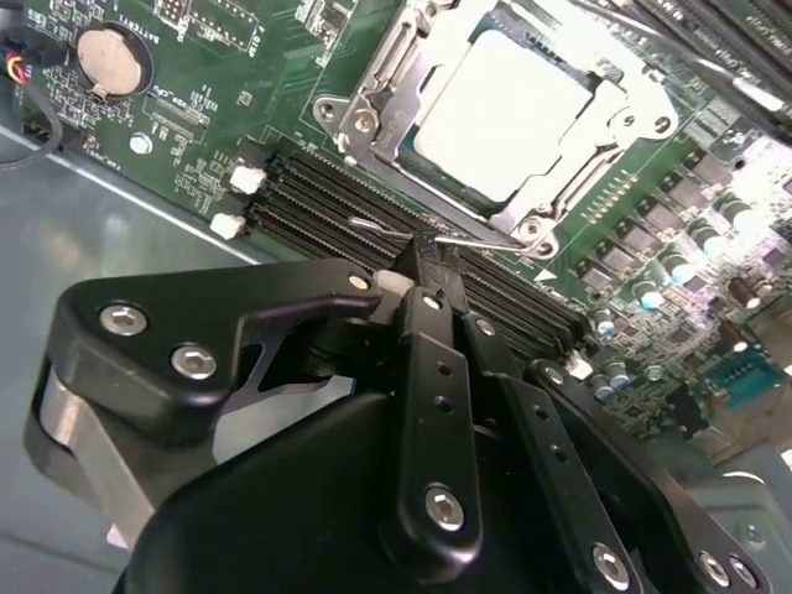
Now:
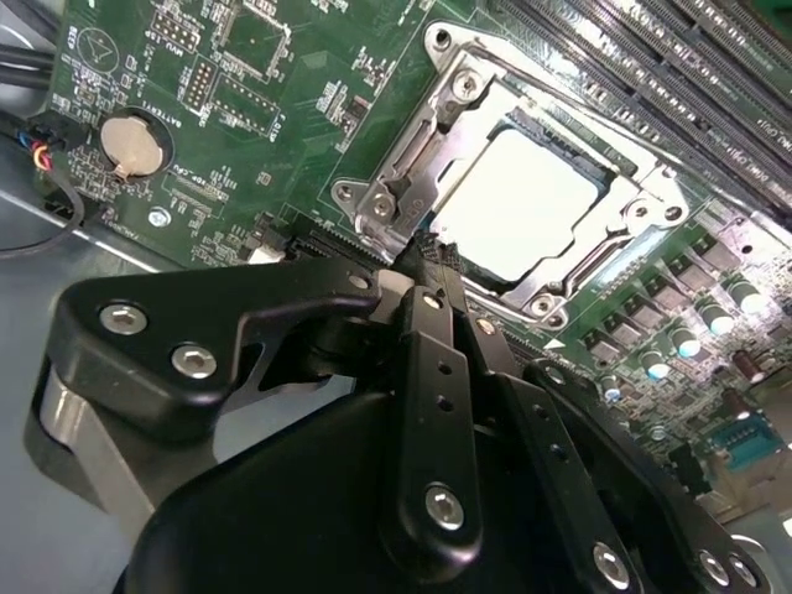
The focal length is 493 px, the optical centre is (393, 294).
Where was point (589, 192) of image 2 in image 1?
[575, 100]
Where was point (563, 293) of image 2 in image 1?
[552, 216]
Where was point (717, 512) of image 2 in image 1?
[715, 451]
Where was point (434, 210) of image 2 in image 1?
[418, 124]
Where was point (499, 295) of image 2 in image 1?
[487, 219]
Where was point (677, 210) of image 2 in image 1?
[666, 122]
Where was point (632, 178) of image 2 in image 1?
[619, 84]
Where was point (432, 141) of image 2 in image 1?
[413, 47]
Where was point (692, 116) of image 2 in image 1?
[679, 15]
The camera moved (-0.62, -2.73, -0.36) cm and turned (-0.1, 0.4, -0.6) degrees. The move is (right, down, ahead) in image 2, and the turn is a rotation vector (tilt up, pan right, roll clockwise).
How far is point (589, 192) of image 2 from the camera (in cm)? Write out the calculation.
Same point in image 1: (575, 100)
Lens distortion: small
Corrected for the turn = (575, 100) rotated by (0.1, -0.4, 0.6) degrees = (573, 101)
Disparity in y = 101 - 192 = -91 px
Pixels from centre = 101 - 294 = -193 px
Depth = (focal length * move down - pixels from centre * move ahead) / disparity = (493 * (-2.73) - (-193) * (-0.36)) / (-91) = (-1345.89 - 69.48) / (-91) = -1415.37 / (-91) = 15.6 cm
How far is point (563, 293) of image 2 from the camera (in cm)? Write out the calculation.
Same point in image 1: (552, 216)
Lens distortion: small
Corrected for the turn = (552, 216) rotated by (0.1, -0.4, 0.6) degrees = (549, 217)
Disparity in y = 217 - 293 = -76 px
Pixels from centre = 217 - 294 = -77 px
Depth = (focal length * move down - pixels from centre * move ahead) / disparity = (493 * (-2.73) - (-77) * (-0.36)) / (-76) = (-1345.89 - 27.72) / (-76) = -1373.61 / (-76) = 18.1 cm
